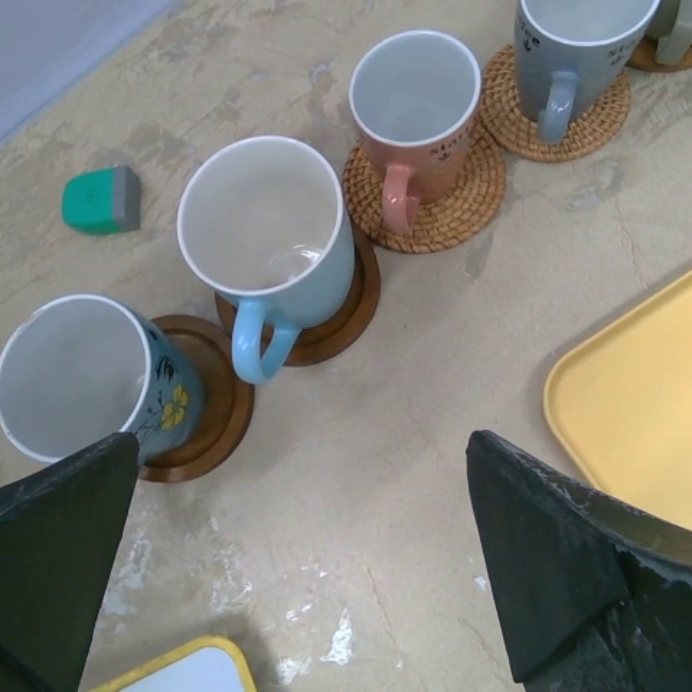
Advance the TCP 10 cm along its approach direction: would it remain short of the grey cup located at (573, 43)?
Yes
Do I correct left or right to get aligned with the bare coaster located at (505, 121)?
Right
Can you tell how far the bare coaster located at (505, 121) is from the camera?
37.2 cm
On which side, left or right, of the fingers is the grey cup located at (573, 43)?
Right
